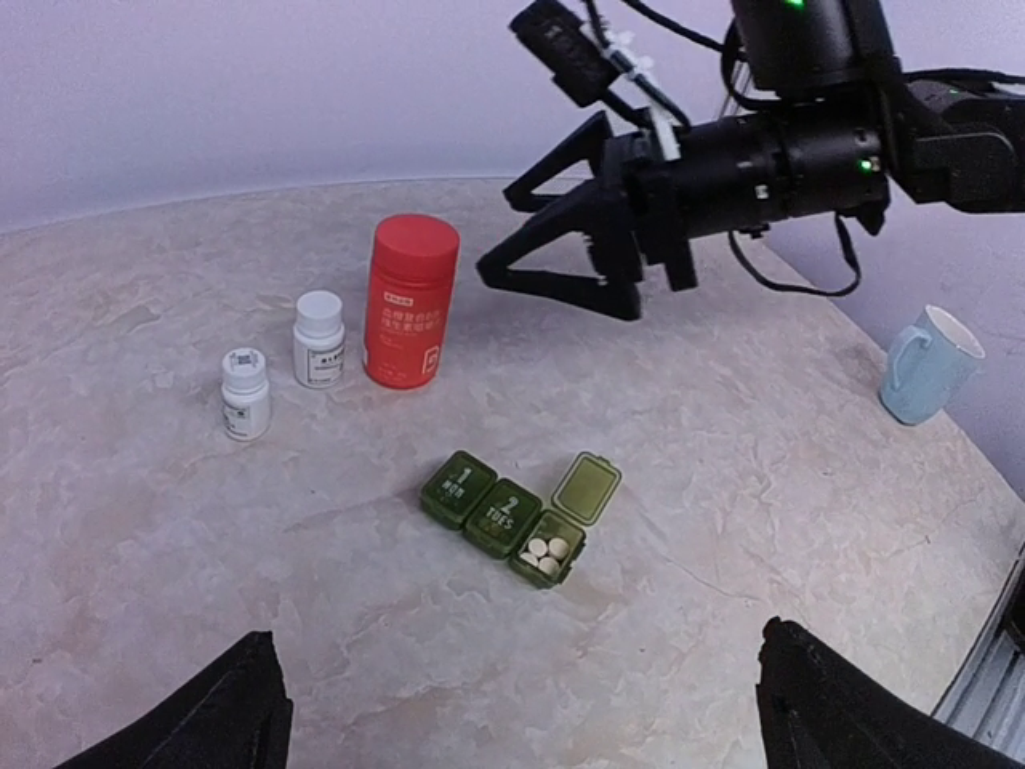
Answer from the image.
Would panning the wrist camera slightly left bring the pale blue mug nearer the image centre?
no

In standard image pixel coordinates, would the check x(the red pill bottle at pixel 414,260) > x(the pale blue mug) pass?
no

